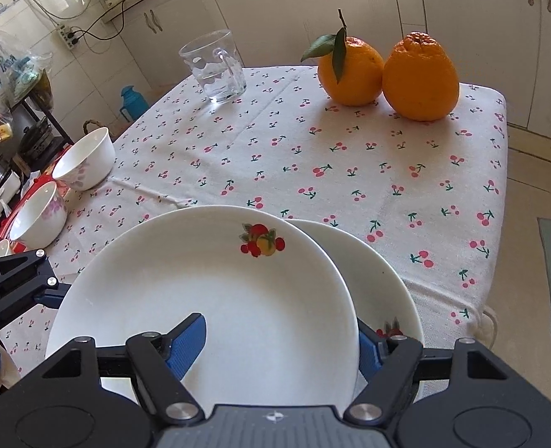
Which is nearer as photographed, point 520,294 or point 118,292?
point 118,292

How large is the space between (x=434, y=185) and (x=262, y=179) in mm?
159

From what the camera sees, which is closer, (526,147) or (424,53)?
(424,53)

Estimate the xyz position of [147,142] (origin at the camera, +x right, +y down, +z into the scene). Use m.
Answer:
(-0.197, -0.129, 0.442)

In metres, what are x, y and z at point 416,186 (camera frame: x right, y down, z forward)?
(0.118, -0.034, 0.243)

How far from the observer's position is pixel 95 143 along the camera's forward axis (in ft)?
1.419

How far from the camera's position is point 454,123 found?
0.277m

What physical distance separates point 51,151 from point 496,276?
1855 mm

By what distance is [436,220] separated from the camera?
216 millimetres

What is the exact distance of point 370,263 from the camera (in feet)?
0.512

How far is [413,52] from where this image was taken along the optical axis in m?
0.236

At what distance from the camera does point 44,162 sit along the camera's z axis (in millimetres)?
1168

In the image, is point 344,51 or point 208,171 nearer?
point 344,51

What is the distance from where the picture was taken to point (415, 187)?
0.243 m

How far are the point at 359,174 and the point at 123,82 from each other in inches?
76.95

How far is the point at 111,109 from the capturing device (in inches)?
65.60

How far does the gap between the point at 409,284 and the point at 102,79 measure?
79.40 inches

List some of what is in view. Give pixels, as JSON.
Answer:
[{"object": "glass mug", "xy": [214, 67]}, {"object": "red tray", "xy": [37, 183]}]
